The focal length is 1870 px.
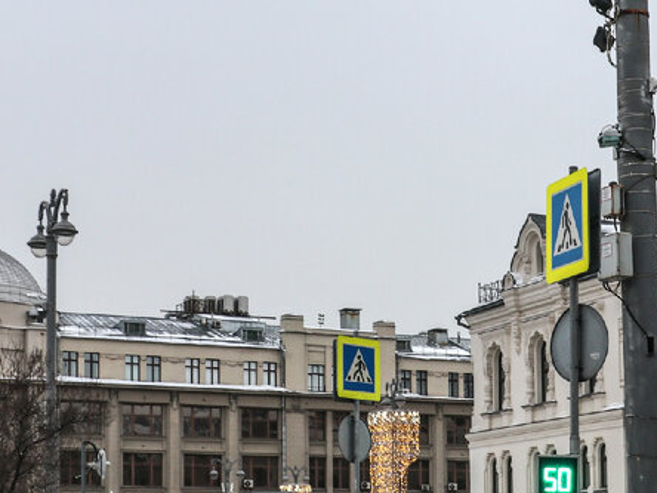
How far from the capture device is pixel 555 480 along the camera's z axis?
52.1 feet

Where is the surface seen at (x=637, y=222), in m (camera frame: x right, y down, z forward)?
(3.02, -0.23, 18.19)

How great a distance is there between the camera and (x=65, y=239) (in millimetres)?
36721

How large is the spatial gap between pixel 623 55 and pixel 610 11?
472 millimetres

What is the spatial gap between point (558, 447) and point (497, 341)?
23.4 feet

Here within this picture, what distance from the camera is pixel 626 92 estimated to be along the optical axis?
59.1 ft

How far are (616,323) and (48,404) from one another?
121 ft

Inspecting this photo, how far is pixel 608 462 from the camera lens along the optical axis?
7077 centimetres

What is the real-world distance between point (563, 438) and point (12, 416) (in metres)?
35.7

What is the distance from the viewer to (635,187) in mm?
18193

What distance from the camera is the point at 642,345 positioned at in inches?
706

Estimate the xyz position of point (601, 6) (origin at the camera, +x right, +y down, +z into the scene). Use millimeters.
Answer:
(2667, -2346, 18104)

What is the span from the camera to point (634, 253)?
17936 mm

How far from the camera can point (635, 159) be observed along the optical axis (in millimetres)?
18092

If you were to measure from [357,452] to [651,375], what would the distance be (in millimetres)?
5236

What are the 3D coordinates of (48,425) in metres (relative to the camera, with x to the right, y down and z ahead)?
(-5.41, 3.47, 37.02)

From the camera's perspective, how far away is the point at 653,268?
17910mm
